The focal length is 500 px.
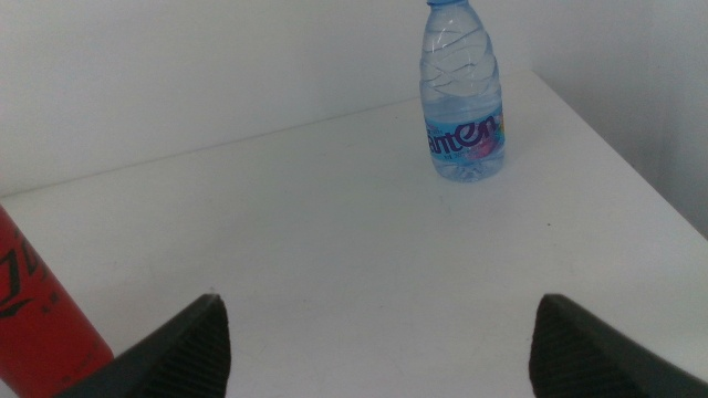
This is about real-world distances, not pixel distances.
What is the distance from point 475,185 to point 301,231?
0.15 meters

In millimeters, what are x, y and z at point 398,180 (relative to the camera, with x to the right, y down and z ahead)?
(49, -20, 467)

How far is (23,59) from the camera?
22.05 inches

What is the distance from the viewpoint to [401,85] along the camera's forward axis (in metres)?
0.61

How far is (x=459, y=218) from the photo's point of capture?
15.64 inches

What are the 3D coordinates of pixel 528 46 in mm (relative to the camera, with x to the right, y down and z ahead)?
(215, -183, 594)

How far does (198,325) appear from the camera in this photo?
99 mm

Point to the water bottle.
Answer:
(462,95)

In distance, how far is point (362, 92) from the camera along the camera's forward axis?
0.61m

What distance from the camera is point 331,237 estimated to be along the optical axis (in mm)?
416

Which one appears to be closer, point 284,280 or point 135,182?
point 284,280

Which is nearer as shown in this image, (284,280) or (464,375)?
(464,375)

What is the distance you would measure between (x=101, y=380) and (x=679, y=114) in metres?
0.66

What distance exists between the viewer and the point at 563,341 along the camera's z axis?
0.10 m

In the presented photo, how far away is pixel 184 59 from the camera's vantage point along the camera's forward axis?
573 mm

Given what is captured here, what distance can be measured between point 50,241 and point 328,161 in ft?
0.98

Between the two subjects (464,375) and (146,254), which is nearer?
(464,375)

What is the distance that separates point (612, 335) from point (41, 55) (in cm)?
63.6
